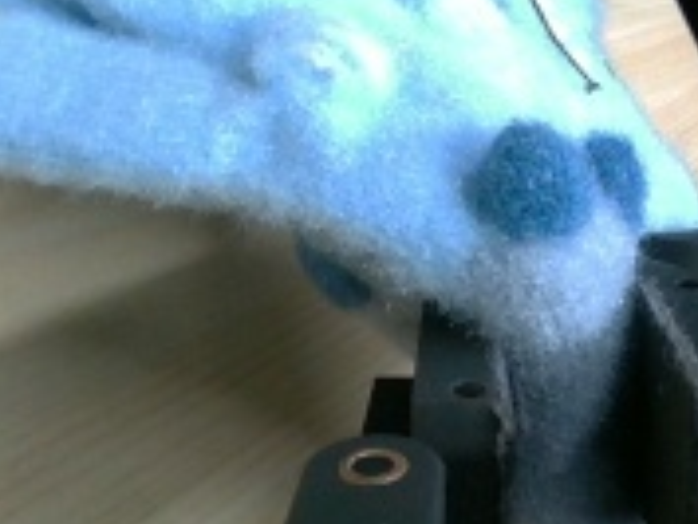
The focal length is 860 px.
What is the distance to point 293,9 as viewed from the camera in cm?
8.3

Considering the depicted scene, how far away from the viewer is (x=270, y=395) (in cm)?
13.6

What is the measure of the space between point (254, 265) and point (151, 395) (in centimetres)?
3.0

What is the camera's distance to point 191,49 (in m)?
0.08

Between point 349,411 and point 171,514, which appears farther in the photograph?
point 349,411

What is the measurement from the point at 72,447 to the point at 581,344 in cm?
6.4

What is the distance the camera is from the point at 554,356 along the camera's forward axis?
0.288ft

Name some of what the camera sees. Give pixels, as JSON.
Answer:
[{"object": "glove", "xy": [305, 104]}]

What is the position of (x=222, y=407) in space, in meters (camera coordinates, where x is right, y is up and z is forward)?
(-0.018, -0.021, 0.129)

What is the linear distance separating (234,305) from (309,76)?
0.217ft

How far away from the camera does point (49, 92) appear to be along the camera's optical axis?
0.259 feet

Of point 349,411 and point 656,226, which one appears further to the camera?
point 349,411

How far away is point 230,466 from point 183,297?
26 mm

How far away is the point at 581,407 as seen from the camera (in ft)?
0.29

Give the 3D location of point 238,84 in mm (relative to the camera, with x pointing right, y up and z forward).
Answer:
(-9, 16, 79)

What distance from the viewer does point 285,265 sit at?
0.15 meters

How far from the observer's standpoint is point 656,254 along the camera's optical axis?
101mm
